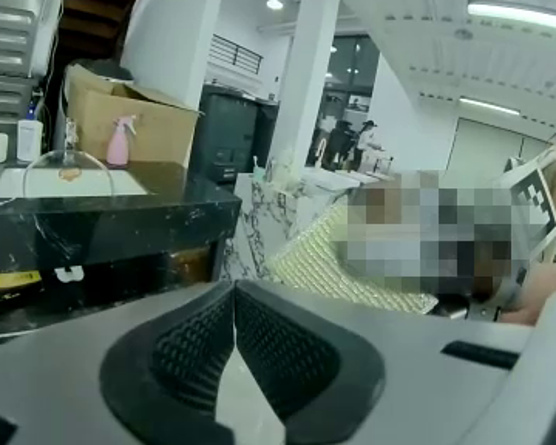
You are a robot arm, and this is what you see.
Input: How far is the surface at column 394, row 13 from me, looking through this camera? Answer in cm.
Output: Roughly 211.7 cm.
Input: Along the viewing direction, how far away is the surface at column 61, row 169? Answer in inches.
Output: Roughly 23.1 in.
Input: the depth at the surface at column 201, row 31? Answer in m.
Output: Roughly 0.990 m.
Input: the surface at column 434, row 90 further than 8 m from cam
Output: No.
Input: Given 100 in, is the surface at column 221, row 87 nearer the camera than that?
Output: Yes.
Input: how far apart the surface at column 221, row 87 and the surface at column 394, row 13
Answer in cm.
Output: Roughly 261.8 cm.
